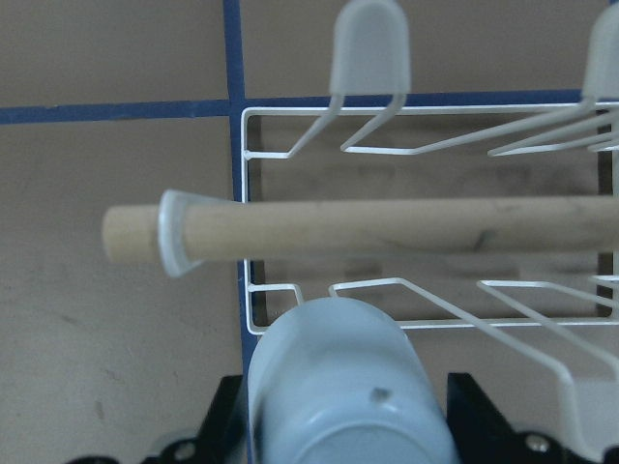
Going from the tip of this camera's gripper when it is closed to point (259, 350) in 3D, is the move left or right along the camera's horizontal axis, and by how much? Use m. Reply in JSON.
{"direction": "left", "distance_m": 0.033}

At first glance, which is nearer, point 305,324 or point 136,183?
point 305,324

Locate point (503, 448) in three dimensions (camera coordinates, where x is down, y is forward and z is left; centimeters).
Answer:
(5.4, 11.0, -4.7)

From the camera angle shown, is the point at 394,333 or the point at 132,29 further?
the point at 132,29

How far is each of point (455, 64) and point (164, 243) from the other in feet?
0.774

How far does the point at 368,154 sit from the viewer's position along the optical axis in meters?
0.273

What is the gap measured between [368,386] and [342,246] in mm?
46

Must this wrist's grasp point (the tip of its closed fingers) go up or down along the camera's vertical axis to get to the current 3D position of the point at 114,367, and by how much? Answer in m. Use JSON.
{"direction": "down", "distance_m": 0.025}

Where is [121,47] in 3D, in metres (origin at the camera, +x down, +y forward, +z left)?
(-0.109, 0.269, 0.117)

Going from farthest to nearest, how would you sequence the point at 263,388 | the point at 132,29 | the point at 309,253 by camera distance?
the point at 132,29 → the point at 263,388 → the point at 309,253

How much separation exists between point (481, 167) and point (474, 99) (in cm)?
4.2

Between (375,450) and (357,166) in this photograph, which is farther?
(357,166)

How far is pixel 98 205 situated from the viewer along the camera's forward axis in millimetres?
271

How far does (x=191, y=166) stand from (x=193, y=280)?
70 millimetres

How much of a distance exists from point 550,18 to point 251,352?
0.275 meters

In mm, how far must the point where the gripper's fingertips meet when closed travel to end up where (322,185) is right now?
143

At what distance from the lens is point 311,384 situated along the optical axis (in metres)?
0.131

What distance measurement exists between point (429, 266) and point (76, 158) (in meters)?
0.225

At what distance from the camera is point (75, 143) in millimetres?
270

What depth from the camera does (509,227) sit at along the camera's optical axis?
0.100 m

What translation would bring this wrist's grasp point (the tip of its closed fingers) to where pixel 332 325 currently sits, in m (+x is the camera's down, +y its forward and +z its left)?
(-0.025, 0.005, 0.005)

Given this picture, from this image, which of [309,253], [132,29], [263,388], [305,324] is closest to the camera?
[309,253]

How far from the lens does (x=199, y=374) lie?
0.275 metres

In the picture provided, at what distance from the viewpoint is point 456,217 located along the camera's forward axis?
0.099m

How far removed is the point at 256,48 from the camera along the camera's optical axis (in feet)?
0.887

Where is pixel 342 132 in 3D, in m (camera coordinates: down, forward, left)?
(-0.059, 0.272, -0.017)

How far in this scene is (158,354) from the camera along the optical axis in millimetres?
274
